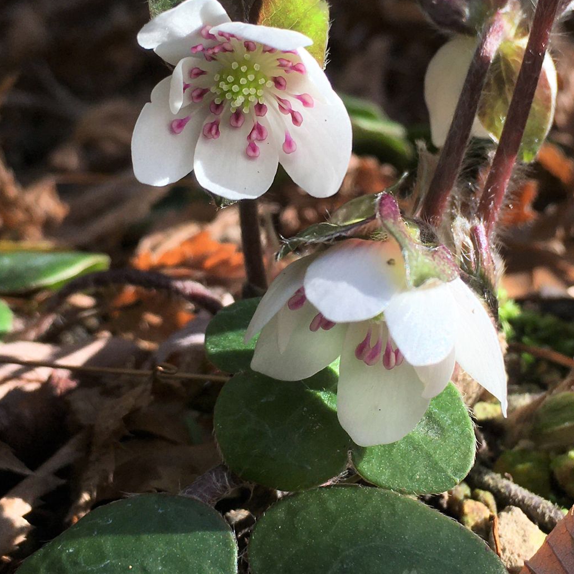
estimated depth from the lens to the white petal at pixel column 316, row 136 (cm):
10.2
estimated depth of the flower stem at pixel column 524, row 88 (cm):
10.6
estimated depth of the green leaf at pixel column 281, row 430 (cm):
10.1
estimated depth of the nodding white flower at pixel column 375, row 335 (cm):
10.0
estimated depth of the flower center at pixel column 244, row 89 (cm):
10.6
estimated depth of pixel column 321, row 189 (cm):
10.2
